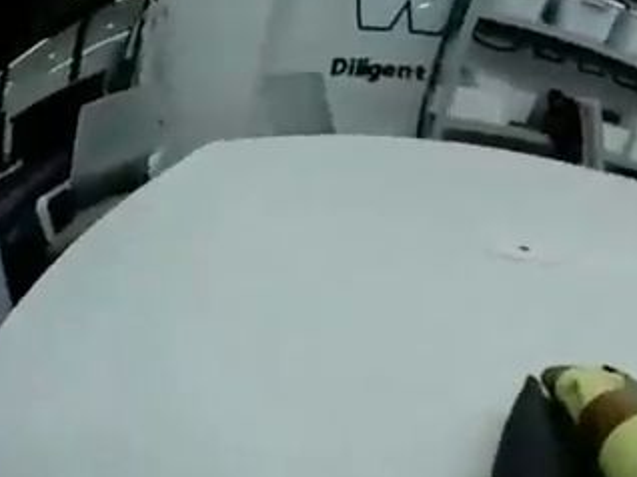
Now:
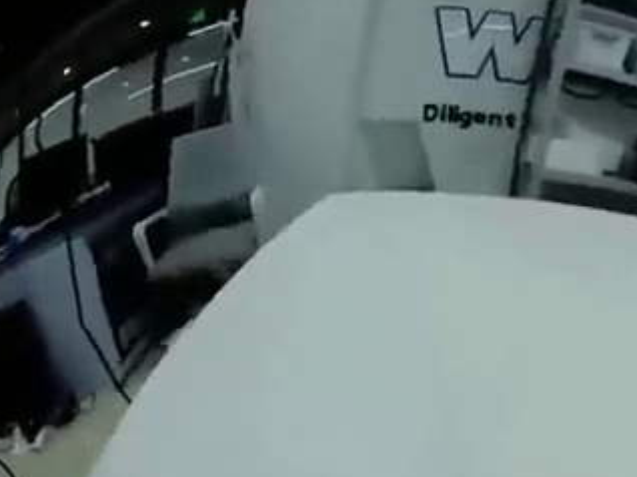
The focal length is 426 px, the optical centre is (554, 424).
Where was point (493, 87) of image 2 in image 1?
[406, 39]
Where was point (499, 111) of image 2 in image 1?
[410, 63]
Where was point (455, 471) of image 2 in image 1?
[220, 403]
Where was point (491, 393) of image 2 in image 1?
[289, 313]
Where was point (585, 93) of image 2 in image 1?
[500, 44]
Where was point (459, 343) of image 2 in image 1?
[275, 265]
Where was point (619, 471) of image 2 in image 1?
[424, 396]
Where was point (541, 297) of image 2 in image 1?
[388, 217]
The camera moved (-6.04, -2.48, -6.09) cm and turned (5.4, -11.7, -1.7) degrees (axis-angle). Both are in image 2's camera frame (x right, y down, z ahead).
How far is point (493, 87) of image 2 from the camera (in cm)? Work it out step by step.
In image 1: (406, 39)
Lens distortion: too large to triangulate
Depth by eye ≈ 181.4 cm
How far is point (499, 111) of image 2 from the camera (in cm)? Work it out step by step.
In image 1: (410, 63)
Lens distortion: too large to triangulate
Depth by eye ≈ 192.1 cm
